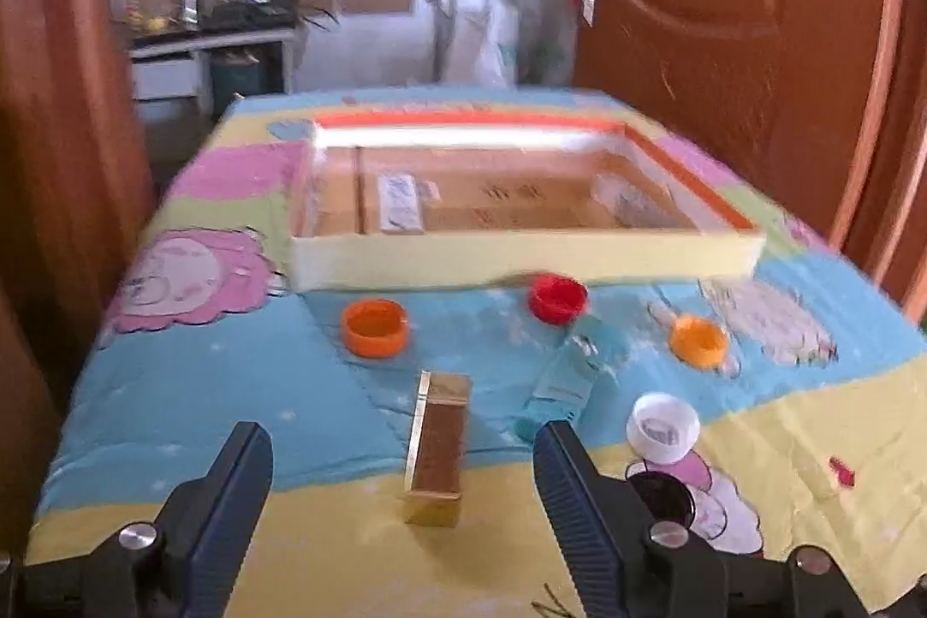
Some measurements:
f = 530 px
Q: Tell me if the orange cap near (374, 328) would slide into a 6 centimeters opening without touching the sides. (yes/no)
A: Yes
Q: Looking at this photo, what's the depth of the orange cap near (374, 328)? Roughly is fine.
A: 24 centimeters
